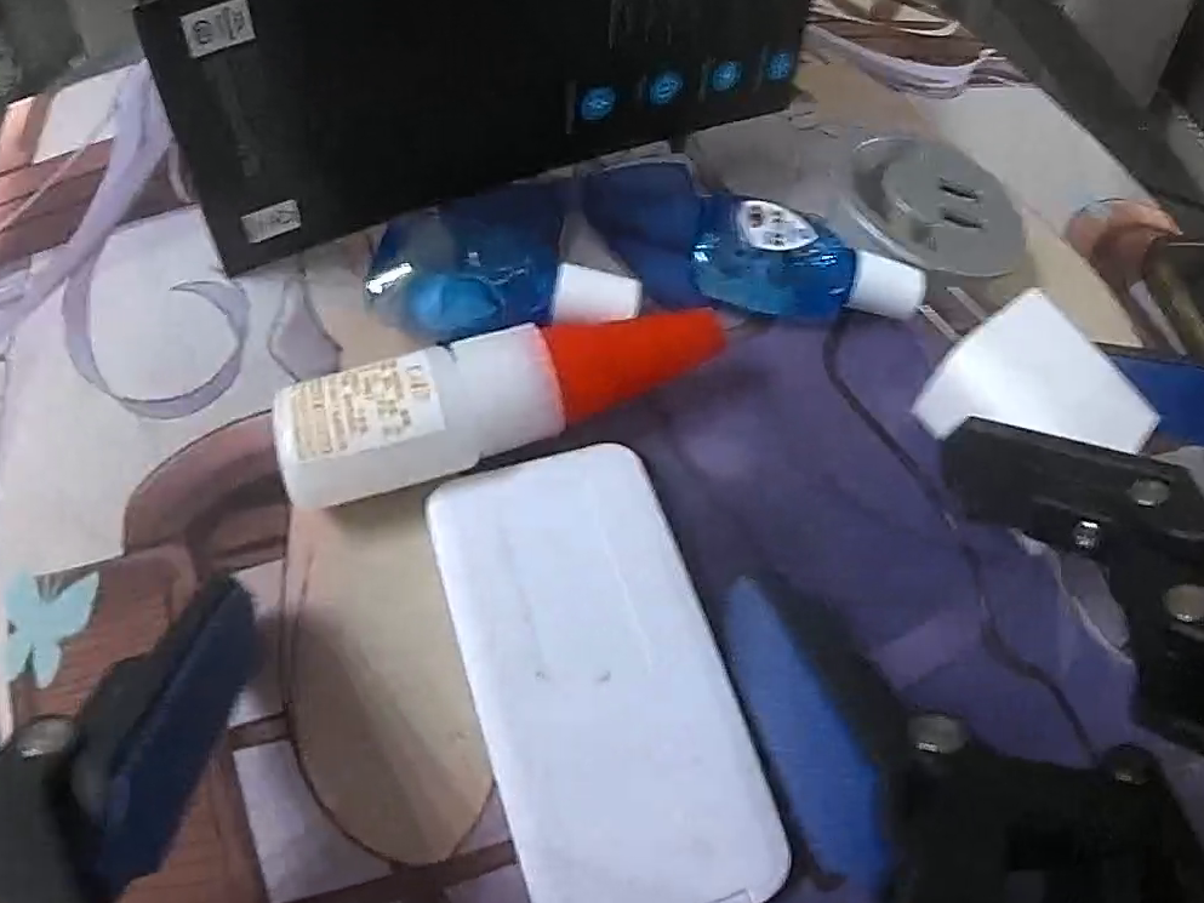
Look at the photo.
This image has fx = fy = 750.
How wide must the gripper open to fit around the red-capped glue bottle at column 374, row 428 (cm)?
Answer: 2.1
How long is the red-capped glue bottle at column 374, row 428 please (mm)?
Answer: 86
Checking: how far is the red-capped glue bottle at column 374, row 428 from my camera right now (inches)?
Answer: 4.9
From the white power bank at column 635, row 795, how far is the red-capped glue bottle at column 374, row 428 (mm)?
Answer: 74
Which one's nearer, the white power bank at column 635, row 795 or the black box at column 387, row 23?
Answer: white power bank
